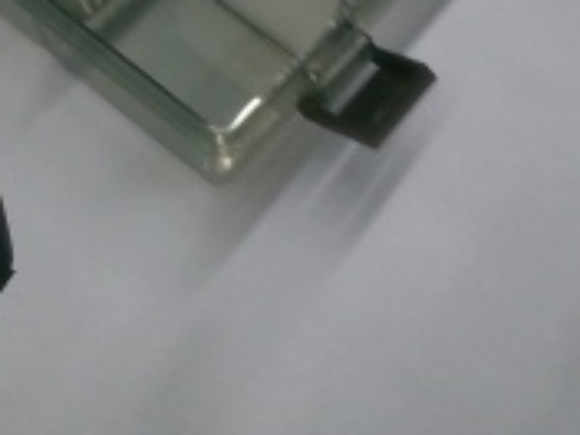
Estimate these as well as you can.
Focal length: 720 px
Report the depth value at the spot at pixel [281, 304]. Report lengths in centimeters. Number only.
19.3
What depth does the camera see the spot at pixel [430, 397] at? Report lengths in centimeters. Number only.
18.9
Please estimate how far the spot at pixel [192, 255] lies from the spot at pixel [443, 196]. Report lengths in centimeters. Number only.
7.4
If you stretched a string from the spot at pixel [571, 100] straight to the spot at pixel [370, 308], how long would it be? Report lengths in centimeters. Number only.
9.5
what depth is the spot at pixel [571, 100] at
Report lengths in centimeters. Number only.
22.1
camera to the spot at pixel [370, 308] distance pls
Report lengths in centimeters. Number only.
19.5
